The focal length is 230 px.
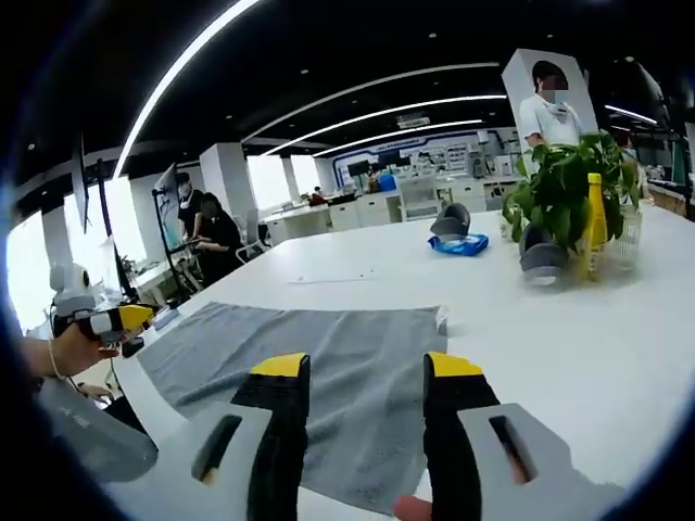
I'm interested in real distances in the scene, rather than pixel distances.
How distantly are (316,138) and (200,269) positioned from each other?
480.1cm

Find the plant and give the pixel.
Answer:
[565,194]

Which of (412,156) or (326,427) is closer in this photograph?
(326,427)

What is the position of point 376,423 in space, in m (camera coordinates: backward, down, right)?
(-0.200, 0.187, 0.018)

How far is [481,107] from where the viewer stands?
182.03 inches

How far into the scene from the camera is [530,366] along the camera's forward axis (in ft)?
0.659

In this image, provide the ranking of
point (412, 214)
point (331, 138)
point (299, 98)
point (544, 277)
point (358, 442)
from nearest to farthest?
point (358, 442)
point (544, 277)
point (412, 214)
point (299, 98)
point (331, 138)

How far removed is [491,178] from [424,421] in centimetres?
322.2

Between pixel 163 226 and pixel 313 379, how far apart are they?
6.739 ft

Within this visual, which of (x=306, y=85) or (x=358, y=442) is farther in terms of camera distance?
(x=306, y=85)

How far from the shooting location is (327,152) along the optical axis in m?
5.844

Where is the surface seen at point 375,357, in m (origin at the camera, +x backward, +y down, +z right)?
(-0.308, 0.151, 0.022)

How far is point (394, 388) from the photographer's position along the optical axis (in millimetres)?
245

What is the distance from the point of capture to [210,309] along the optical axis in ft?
1.917

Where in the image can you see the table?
(565,348)

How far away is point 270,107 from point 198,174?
2.405 meters

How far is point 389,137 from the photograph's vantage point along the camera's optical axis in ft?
18.841

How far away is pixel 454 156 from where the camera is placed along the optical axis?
572.2cm

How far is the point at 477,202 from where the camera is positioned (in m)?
2.426
